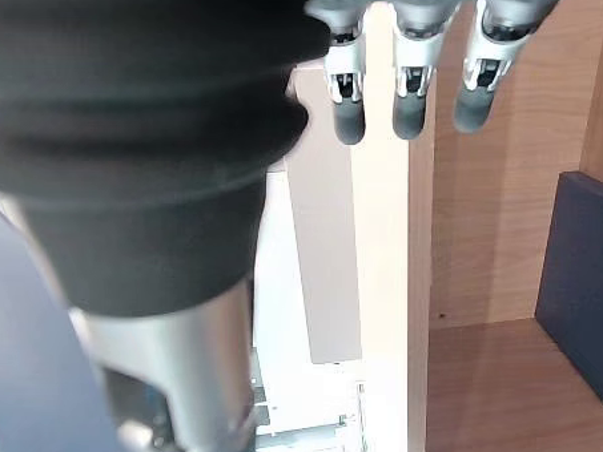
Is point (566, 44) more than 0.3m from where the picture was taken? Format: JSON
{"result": true}
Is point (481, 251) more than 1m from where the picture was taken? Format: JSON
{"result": false}
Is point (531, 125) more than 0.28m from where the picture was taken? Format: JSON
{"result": true}
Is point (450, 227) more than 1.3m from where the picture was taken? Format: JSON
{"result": false}
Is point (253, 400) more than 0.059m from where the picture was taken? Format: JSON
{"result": true}
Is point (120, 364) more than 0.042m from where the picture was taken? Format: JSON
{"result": true}
